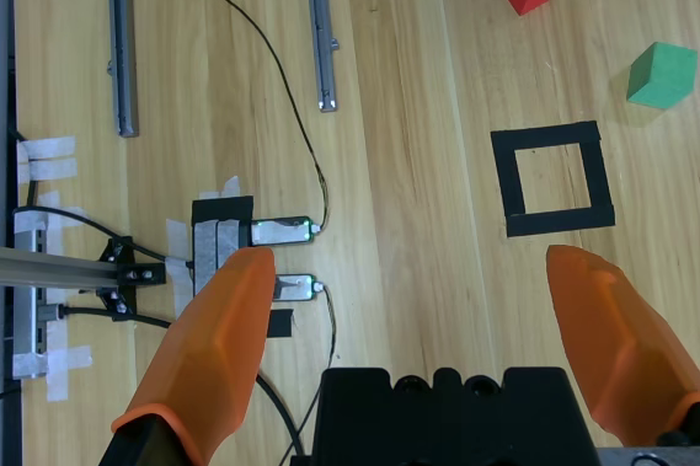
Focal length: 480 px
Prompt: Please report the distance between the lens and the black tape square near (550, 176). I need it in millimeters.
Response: I'd estimate 451 millimeters.

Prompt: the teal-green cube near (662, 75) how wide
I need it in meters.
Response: Somewhere near 0.056 meters.

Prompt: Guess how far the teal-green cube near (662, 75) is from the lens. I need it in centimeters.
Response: The camera is 42.2 centimeters from the teal-green cube near (662, 75).

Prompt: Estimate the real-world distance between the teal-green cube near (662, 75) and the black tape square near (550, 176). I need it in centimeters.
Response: The distance is about 12.8 centimeters.

